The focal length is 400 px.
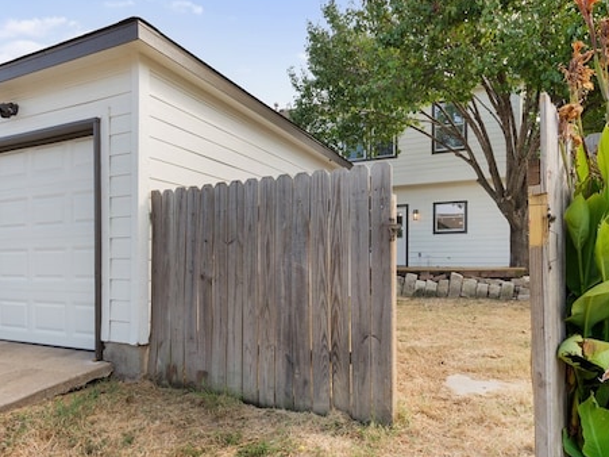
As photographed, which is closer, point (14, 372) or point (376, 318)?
point (376, 318)

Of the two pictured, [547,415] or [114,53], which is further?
[114,53]

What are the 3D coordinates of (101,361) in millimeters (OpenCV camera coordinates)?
(-1724, 1137, 3465)

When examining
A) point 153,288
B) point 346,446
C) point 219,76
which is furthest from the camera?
point 219,76

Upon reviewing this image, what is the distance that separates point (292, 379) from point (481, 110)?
1074 cm

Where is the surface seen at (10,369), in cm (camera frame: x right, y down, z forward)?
(-240, 115, 333)

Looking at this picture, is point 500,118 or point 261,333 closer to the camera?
point 261,333

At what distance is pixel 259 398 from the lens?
2.87 meters

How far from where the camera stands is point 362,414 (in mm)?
2495

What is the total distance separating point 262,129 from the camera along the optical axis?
17.9 feet

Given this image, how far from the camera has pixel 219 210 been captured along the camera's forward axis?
3194mm

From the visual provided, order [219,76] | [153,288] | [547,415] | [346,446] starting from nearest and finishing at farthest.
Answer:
1. [547,415]
2. [346,446]
3. [153,288]
4. [219,76]

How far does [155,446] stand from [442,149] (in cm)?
1099

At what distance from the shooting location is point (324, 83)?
9858 mm

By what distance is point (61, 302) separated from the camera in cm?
396

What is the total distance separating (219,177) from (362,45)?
6308mm

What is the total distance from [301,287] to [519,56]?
16.9 ft

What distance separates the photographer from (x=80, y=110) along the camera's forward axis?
12.4 ft

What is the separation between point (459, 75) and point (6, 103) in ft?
20.2

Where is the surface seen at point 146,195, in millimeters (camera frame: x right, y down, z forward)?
(-1343, -279, 3491)

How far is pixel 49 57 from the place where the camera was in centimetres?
364

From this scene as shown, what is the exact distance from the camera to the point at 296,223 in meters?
2.84

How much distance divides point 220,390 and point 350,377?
1077 millimetres
